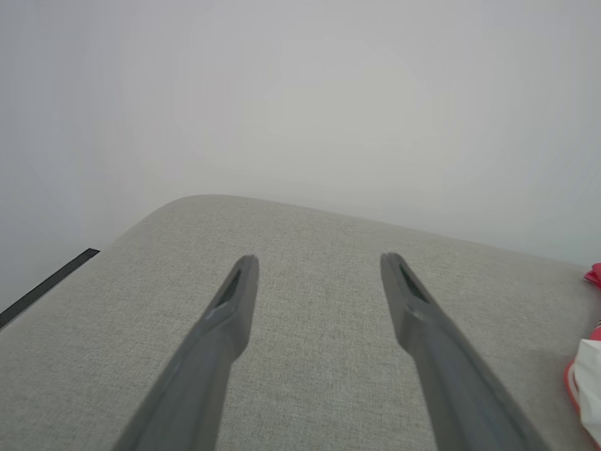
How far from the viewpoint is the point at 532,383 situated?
0.755ft

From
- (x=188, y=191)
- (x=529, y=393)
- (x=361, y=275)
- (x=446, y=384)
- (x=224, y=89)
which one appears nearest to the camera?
(x=446, y=384)

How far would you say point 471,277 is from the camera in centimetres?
33.8

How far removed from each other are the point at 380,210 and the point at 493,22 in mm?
352

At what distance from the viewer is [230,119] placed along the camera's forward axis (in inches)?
22.26

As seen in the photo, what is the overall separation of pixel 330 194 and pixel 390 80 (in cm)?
22.9

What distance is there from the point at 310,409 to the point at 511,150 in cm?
54.2

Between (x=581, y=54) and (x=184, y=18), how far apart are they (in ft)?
2.084

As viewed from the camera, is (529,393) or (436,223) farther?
(436,223)

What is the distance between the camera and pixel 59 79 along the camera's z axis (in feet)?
1.937

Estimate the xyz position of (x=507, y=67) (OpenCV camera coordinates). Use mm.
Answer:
(326, -249, 448)

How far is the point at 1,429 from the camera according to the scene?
0.183 meters

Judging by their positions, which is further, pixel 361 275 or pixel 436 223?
pixel 436 223

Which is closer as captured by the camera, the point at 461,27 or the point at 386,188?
the point at 461,27

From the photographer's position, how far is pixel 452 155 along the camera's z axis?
530 millimetres

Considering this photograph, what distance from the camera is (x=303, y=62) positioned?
0.492m

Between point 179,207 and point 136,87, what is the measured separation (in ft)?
0.990

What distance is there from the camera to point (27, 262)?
0.697m

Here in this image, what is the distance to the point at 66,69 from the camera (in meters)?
0.577

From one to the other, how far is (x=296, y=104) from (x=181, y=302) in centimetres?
38.7

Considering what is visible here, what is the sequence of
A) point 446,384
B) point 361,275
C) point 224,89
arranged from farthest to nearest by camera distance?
point 224,89 → point 361,275 → point 446,384

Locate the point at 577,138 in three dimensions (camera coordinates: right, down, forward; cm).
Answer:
(48.2, -15.1, 48.7)

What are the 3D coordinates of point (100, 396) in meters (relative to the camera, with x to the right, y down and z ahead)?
(-0.131, 0.112, 0.206)
